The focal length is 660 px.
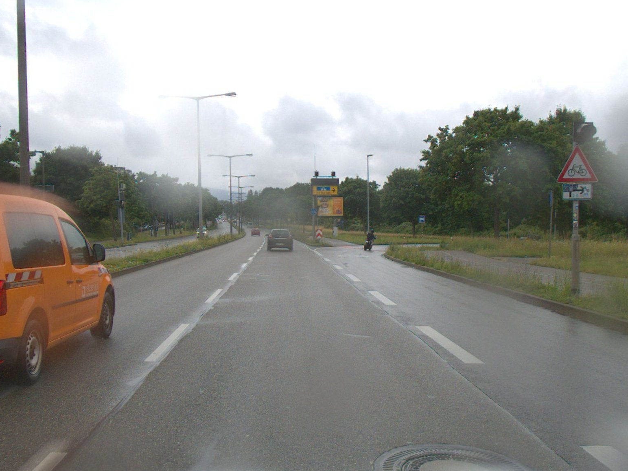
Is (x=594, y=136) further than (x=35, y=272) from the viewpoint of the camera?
Yes

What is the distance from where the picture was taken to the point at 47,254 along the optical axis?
20.2 ft

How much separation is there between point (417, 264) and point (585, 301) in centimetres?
1452

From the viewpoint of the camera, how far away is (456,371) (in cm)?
707

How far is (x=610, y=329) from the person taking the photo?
10.4 meters

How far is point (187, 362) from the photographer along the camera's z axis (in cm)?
730

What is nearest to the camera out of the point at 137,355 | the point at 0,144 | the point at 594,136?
the point at 137,355

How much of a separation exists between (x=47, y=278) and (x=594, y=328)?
8.11 meters

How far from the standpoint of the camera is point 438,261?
2488 cm

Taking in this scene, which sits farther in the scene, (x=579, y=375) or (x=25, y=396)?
(x=579, y=375)

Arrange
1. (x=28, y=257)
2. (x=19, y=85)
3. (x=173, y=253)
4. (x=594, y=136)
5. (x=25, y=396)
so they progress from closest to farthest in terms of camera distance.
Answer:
1. (x=25, y=396)
2. (x=28, y=257)
3. (x=19, y=85)
4. (x=173, y=253)
5. (x=594, y=136)

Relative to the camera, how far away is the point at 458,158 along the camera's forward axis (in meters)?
59.6

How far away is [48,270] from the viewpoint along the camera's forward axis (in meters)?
6.73

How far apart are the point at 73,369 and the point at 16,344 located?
97cm

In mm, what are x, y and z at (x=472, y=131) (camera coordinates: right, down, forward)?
(14363, -8984, 60018)

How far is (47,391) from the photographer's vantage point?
601 centimetres

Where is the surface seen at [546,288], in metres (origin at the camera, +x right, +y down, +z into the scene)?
(5.14, 1.10, 14.66)

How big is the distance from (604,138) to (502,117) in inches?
520

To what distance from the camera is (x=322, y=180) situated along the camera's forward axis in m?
57.1

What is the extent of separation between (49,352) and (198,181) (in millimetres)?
40384

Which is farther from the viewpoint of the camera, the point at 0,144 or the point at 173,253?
the point at 0,144

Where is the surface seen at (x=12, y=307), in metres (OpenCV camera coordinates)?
(-2.40, 0.55, 5.16)

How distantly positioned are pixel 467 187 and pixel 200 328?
5243 cm
